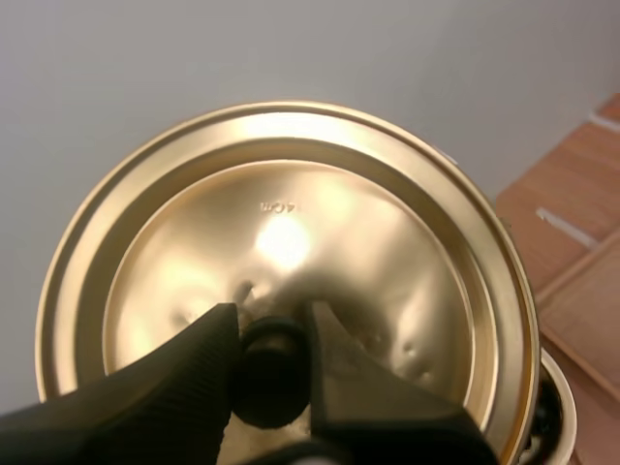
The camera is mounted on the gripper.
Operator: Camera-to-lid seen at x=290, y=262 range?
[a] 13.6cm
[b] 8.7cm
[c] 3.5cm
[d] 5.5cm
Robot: [a] 13.6cm
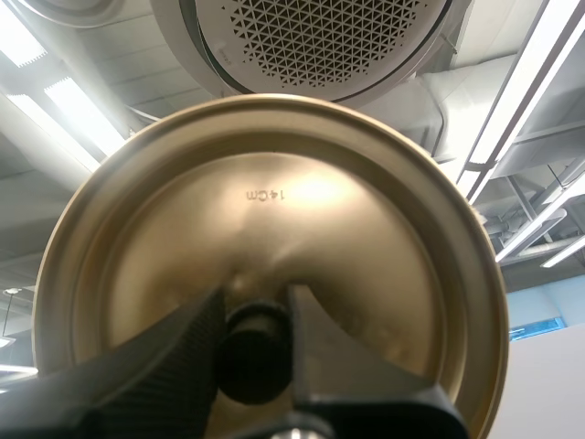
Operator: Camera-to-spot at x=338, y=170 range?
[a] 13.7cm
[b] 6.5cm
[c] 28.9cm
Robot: [a] 13.7cm
